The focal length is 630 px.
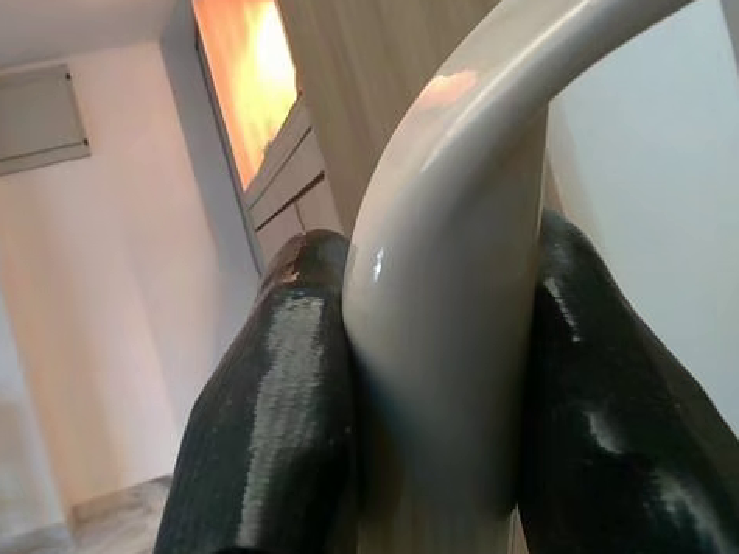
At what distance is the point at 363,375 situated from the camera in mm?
67

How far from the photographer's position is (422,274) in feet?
0.200

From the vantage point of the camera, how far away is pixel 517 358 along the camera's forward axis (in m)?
0.067

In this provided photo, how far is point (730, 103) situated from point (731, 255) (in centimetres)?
20.5

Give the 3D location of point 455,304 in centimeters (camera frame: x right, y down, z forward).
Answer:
(0.8, 0.3, 6.2)

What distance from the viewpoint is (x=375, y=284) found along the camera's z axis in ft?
0.206

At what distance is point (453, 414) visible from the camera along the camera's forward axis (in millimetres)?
68

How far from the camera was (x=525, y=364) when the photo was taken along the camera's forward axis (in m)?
0.068

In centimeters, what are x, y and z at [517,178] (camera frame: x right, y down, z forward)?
(1.4, -0.9, 6.0)

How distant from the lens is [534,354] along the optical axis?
0.220 ft

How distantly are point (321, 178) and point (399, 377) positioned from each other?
1171 millimetres

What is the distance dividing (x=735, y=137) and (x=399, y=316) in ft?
3.109

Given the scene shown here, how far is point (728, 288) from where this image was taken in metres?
0.909

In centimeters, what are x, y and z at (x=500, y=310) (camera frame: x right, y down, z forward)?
(1.3, 0.3, 6.4)

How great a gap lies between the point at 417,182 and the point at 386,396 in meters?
0.023

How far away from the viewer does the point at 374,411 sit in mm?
69

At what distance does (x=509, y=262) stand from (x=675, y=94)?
0.987m
